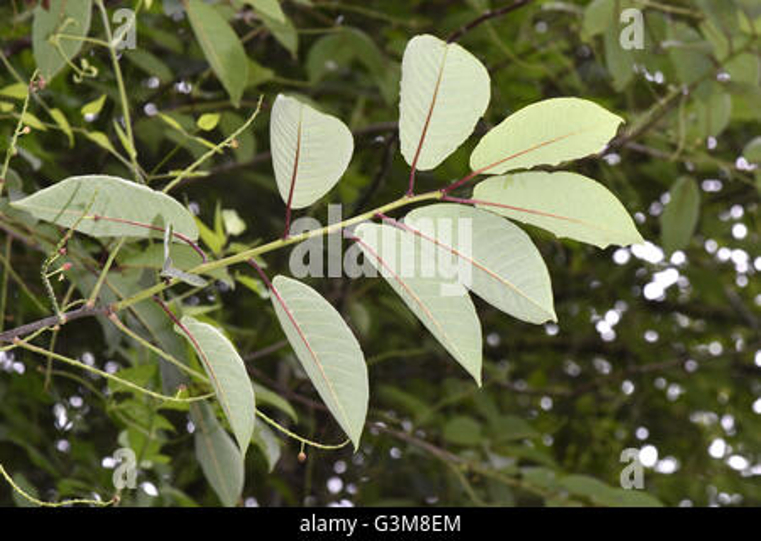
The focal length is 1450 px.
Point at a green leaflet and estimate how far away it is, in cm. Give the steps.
Pixel: (109, 208)
Endpoints: (14, 202), (193, 220)
Span in pixels = sqrt((193 - 14)^2 + (220 - 202)^2) = 180 px
Actual span: about 9.0 cm
Depth = focal length * actual span / span in pixels = 1450 * 9.0 / 180 = 72.5 cm
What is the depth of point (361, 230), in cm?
71.2
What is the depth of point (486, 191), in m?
0.72
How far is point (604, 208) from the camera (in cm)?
70.8
